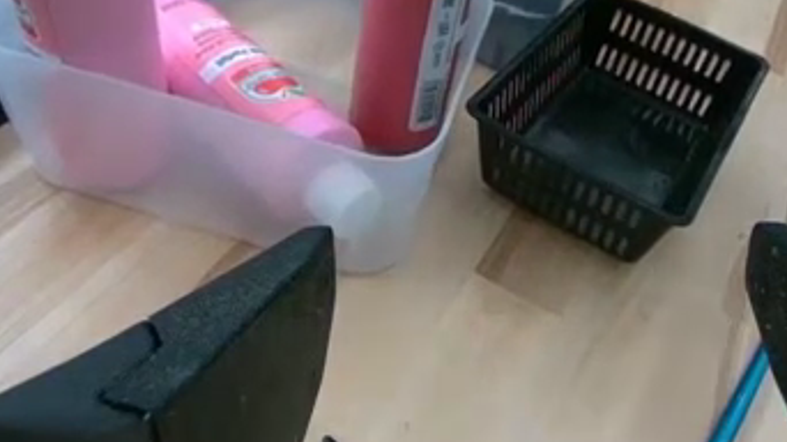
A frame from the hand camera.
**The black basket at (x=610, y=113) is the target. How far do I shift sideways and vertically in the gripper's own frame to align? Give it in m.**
0.067 m right and 0.086 m down

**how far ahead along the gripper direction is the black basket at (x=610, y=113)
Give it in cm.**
31.3 cm

